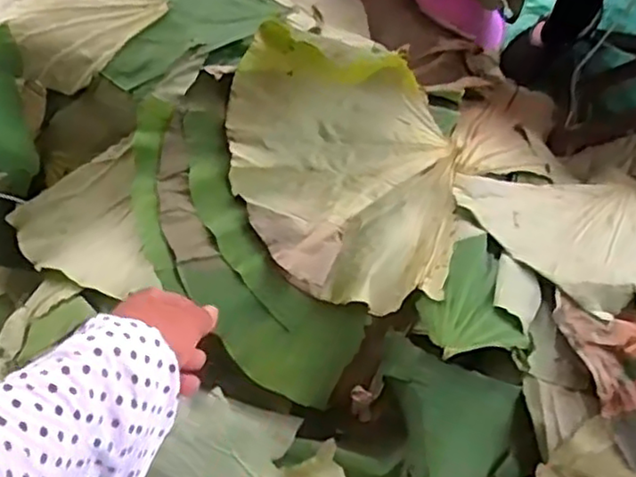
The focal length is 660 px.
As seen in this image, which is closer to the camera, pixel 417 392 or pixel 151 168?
pixel 417 392

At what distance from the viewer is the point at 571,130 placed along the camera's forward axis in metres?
1.104

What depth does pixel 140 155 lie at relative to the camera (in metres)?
0.789

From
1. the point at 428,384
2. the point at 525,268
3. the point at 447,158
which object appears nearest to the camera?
the point at 428,384

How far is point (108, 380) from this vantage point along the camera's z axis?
0.390 m

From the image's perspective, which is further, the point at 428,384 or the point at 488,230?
the point at 488,230

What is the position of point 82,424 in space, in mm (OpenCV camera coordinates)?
(-131, 104, 370)

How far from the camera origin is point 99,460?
0.394 m

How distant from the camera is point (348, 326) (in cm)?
73.7

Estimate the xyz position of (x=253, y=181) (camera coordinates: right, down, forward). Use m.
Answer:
(-0.075, -0.066, 0.769)

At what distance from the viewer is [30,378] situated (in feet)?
1.196

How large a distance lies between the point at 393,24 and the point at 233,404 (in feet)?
1.949

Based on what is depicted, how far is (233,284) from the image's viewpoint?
727 millimetres

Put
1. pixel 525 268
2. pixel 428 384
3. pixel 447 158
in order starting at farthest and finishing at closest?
pixel 447 158 > pixel 525 268 > pixel 428 384

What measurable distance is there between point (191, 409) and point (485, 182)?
0.456 metres

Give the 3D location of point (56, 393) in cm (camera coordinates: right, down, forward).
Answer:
(-14.2, 8.5, 36.2)

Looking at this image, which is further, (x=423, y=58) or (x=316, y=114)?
(x=423, y=58)

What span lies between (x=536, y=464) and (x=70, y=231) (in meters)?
0.594

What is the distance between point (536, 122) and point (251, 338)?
0.619 metres

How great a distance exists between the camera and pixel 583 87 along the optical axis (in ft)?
3.923

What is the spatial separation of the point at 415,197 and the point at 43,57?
0.489m

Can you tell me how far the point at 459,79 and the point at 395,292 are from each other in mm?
362

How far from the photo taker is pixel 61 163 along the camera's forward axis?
2.879 feet
